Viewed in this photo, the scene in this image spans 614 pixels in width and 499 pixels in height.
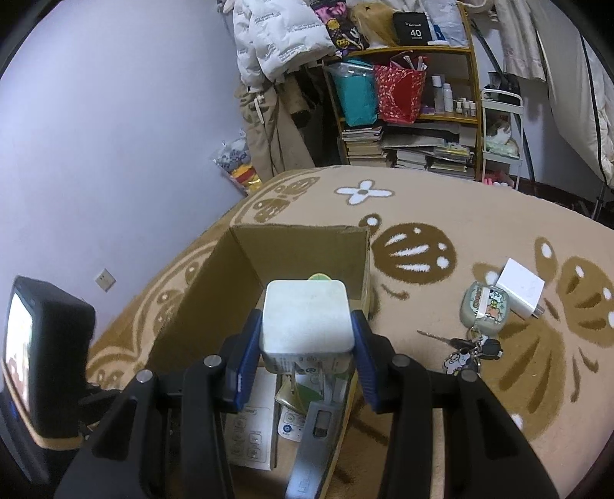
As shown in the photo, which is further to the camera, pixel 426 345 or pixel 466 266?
pixel 466 266

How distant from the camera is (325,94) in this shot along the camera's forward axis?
1.020 m

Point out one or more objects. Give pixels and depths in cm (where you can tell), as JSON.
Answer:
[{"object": "white charger block", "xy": [307, 319], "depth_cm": 10.8}, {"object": "cartoon earbud case", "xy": [484, 305], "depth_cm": 18.8}, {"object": "white plug adapter", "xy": [520, 288]}, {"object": "wall", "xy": [115, 134]}, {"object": "open cardboard box", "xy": [299, 246], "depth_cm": 23.1}]

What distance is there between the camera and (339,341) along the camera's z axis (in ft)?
0.328

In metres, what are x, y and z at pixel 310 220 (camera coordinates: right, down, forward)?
(0.009, -0.059, 0.402)

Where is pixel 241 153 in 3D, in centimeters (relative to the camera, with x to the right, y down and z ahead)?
(-33.9, -53.8, 113.9)

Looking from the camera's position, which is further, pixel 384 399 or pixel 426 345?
pixel 426 345

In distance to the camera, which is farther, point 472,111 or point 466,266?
point 472,111

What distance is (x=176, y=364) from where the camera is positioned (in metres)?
0.166

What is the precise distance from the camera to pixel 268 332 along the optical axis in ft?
0.341

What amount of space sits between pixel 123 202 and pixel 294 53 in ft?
3.163

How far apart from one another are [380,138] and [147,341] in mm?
1139

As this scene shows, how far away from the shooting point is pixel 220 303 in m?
0.226

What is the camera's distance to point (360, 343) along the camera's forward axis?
0.092 m

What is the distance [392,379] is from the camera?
7.0 centimetres

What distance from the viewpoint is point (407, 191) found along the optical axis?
397 mm

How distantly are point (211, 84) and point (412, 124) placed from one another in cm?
107.9

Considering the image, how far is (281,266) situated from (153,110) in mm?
1163
